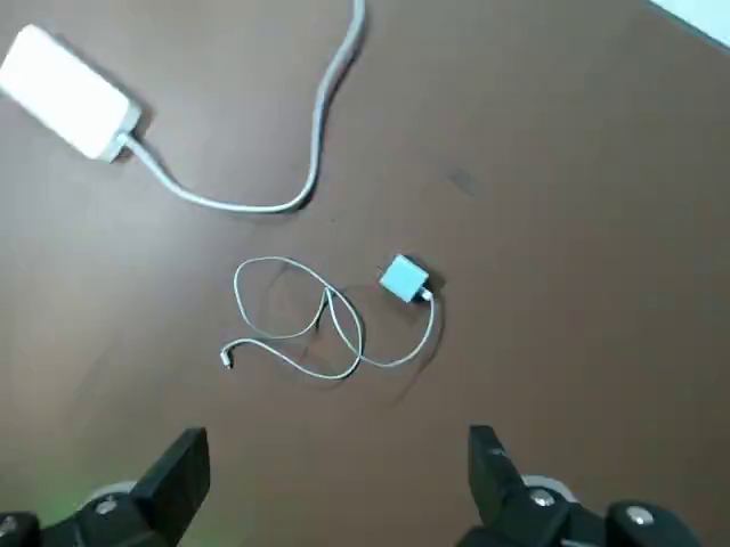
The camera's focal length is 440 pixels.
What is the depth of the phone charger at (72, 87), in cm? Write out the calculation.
Real size ≈ 9.6 cm
Edge pixels: (44, 123), (89, 67)
Size in the image = √((89 − 44)² + (123 − 67)²) = 72 px
Distance from the camera = focal length × real size ÷ size in the image = 440 × 9.6 ÷ 72 = 58.7 cm
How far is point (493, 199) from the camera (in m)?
0.515
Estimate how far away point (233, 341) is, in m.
0.583
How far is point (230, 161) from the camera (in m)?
0.563
